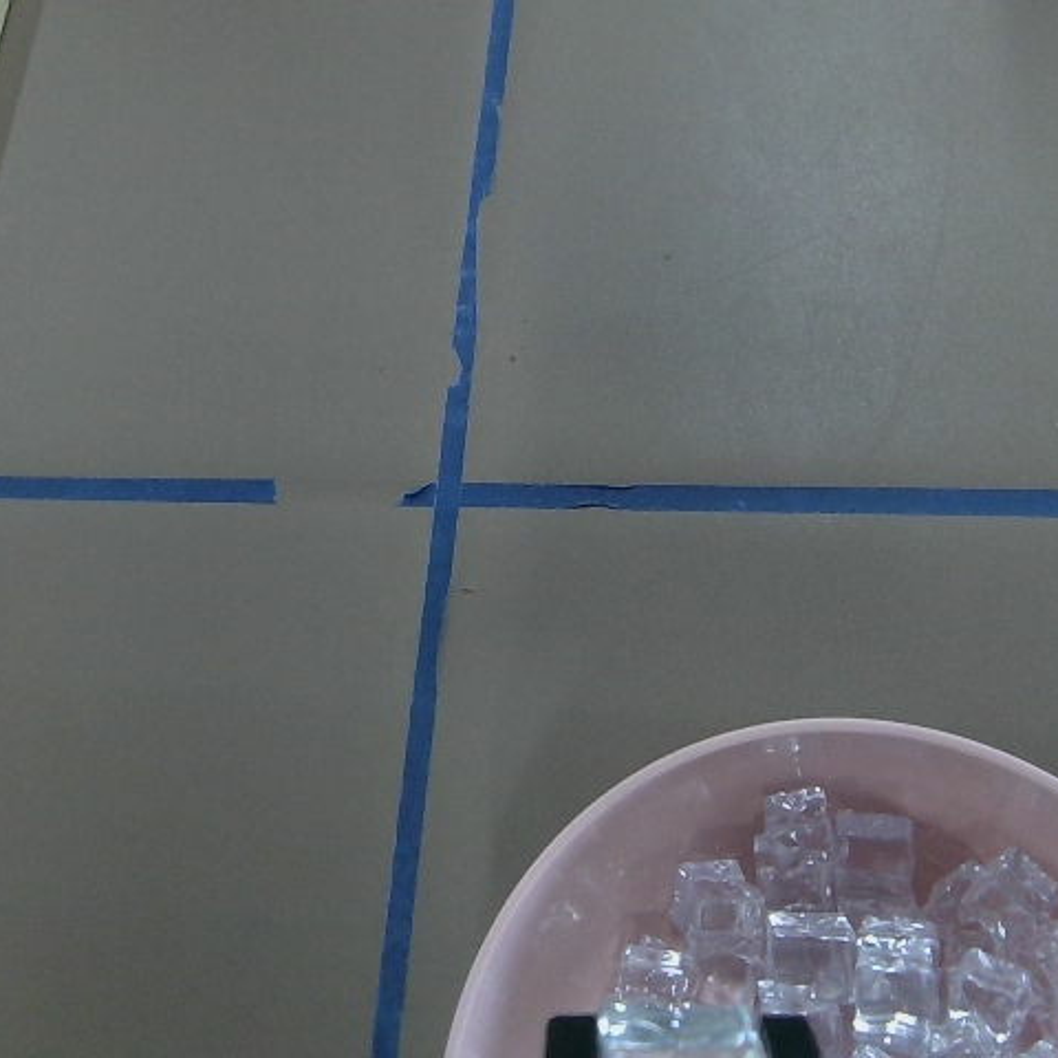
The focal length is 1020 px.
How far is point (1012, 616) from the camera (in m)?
0.358
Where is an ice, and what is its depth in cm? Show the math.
Location: (990, 990)
Endpoints: (976, 1014), (1011, 963)
Apparent size = sqrt((1011 - 976)**2 + (1014 - 963)**2) = 62 px
True size ~ 1.7 cm
Depth = focal length * true size / apparent size = 1020 * 1.7 / 62 = 28.0 cm
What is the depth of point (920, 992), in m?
0.283
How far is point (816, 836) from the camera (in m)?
0.308
